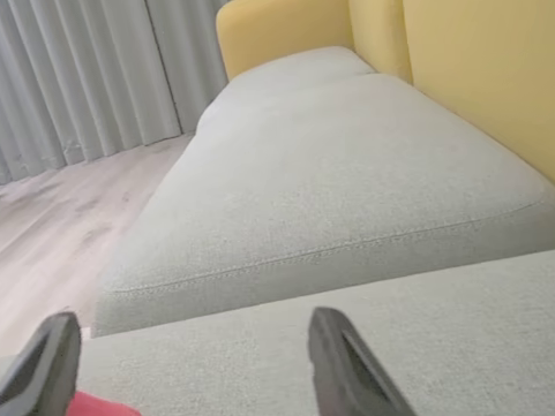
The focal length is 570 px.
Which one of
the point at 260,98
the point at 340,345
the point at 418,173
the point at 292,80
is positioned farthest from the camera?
the point at 292,80

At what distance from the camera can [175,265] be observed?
2.182 feet

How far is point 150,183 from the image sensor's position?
274.7 cm

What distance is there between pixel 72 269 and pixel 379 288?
156.8 centimetres

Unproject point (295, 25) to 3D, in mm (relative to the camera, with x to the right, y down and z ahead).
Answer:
(72, -848, 2845)

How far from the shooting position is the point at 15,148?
3932 millimetres

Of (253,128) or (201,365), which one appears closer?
(201,365)

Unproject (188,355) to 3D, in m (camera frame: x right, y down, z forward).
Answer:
(-0.061, 0.102, 0.383)

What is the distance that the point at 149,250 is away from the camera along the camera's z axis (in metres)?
0.704

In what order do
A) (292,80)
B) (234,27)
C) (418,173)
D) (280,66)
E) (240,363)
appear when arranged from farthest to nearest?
(234,27)
(280,66)
(292,80)
(418,173)
(240,363)

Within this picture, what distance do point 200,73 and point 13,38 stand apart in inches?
49.74

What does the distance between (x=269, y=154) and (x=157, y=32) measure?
307.7 centimetres

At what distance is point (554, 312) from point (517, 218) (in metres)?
0.299

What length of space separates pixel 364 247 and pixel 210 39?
3.380 m

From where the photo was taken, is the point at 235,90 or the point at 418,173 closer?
the point at 418,173

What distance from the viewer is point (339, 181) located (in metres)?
0.742

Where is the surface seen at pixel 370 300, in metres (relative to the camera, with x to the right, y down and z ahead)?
(0.065, 0.066, 0.415)

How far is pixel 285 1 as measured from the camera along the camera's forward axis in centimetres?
282.7

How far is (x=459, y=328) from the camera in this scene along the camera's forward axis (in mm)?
347

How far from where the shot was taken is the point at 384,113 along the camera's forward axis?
104.7 cm

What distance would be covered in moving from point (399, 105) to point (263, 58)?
1.933 metres

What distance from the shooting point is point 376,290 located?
43.3 centimetres

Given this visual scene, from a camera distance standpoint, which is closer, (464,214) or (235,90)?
(464,214)
